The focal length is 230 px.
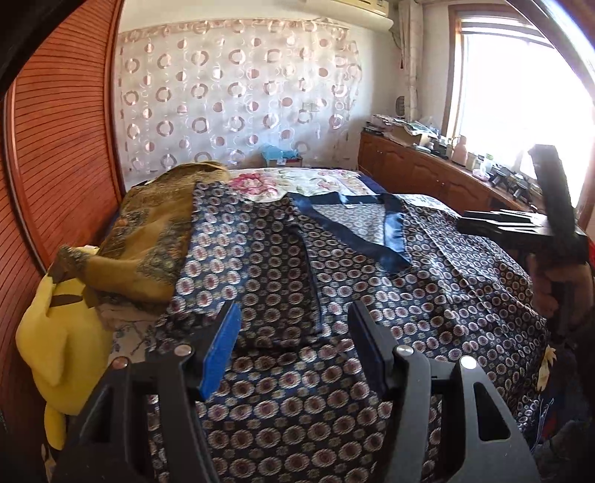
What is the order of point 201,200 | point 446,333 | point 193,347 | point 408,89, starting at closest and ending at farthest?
1. point 193,347
2. point 446,333
3. point 201,200
4. point 408,89

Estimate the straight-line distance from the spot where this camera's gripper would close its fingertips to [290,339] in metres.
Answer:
0.08

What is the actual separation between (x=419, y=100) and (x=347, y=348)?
2401mm

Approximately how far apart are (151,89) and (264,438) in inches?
88.10

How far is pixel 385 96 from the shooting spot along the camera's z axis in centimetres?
193.3

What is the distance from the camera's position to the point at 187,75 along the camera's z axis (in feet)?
4.42

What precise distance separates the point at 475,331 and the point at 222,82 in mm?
2145

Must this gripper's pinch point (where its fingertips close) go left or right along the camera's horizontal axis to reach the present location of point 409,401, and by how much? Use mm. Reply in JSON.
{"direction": "right", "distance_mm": 32}

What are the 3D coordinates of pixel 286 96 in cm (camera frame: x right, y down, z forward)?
(-8.3, -134.7, 173.2)

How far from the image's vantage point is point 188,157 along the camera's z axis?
1797 millimetres

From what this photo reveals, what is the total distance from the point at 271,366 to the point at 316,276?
0.12 meters

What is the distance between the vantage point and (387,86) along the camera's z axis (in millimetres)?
1866

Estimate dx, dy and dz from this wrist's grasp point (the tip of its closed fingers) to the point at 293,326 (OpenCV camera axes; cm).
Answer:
(-0.2, 4.2, 7.6)

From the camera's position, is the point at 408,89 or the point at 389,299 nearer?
the point at 389,299

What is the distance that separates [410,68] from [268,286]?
2377mm

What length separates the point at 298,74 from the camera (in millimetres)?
1622

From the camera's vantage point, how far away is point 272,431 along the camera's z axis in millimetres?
123

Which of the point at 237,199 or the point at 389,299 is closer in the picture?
the point at 389,299

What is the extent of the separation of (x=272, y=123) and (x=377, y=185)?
3.753 feet

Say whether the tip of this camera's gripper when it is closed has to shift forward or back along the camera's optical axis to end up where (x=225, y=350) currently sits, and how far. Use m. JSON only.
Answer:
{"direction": "back", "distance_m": 0.047}

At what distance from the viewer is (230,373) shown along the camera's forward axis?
16.3 centimetres

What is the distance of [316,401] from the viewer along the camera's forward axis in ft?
0.48

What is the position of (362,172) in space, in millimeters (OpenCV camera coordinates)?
(704, -772, 2265)

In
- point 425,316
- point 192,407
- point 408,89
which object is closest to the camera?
point 192,407

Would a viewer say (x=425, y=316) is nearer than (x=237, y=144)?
Yes

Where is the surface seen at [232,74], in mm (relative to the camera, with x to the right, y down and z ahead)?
(-540, -1458, 1474)

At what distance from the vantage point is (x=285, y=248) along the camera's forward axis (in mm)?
302
